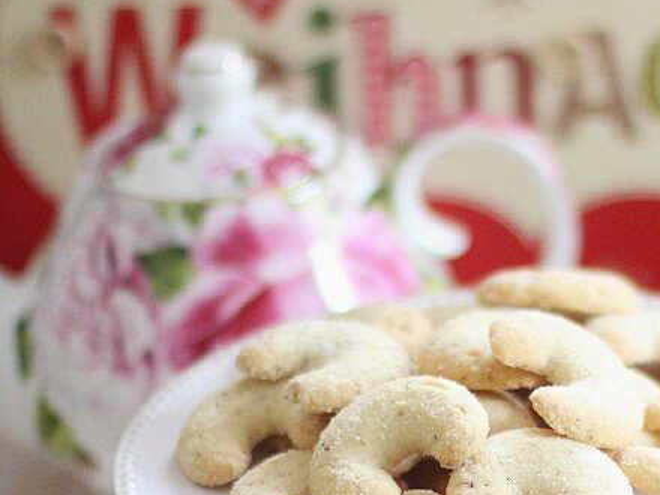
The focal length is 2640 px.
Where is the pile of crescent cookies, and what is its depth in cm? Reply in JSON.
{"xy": [479, 432], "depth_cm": 77.9}
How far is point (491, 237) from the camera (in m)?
1.09
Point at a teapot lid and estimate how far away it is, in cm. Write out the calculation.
Pixel: (219, 135)
Edges: (104, 149), (333, 125)
Span in pixels = √((333 − 104)² + (149 − 125)²) = 230 px
Actual span ≈ 8.3 cm
Depth = focal length × actual span ÷ span in pixels = 2640 × 8.3 ÷ 230 = 95.3 cm
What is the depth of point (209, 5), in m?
1.04
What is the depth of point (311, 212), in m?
0.95
